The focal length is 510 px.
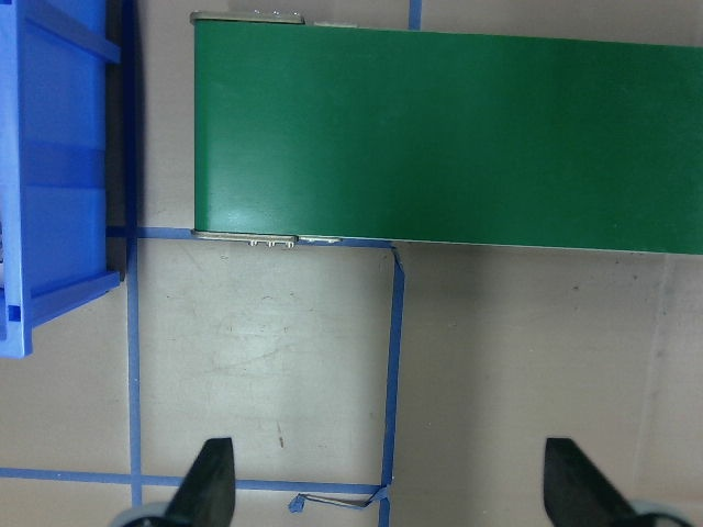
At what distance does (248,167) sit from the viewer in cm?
37.7

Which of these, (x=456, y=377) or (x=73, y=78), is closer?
(x=73, y=78)

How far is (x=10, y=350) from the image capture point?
0.323 meters

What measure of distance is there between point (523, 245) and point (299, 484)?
0.308 metres

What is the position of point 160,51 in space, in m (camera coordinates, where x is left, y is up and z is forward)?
(0.163, 0.181, 0.429)

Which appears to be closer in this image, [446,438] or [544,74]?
[544,74]

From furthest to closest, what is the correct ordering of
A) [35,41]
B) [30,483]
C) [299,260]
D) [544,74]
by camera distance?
1. [30,483]
2. [299,260]
3. [544,74]
4. [35,41]

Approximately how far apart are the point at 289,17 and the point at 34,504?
0.506m

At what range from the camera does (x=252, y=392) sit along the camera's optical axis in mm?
477

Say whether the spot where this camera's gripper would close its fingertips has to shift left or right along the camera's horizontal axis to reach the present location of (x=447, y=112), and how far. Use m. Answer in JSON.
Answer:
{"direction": "right", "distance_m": 0.056}

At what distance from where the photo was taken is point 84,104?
1.297ft

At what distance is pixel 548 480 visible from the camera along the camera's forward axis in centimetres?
14.2

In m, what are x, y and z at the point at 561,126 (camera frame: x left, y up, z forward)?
(-0.152, 0.102, 0.374)

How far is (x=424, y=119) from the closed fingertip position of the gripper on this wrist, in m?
0.272

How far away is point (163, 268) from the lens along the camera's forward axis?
0.458m

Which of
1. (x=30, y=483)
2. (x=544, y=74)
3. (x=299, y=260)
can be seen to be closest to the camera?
(x=544, y=74)

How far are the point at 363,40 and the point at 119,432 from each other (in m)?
0.410

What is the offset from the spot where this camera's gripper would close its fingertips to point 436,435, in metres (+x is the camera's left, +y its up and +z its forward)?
(-0.065, -0.104, 0.323)

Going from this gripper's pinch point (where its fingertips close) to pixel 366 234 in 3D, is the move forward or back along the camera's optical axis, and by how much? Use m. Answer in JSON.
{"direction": "forward", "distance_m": 0.222}

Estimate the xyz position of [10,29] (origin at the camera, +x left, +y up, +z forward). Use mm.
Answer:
(200, 138, 294)

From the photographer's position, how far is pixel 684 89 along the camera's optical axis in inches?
14.57

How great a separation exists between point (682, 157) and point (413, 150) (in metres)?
0.200

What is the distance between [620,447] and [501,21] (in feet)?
1.328

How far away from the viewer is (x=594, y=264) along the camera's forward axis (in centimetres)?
45.8

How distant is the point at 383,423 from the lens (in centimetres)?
48.1

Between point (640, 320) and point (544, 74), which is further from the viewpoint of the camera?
point (640, 320)

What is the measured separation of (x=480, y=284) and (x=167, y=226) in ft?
0.935
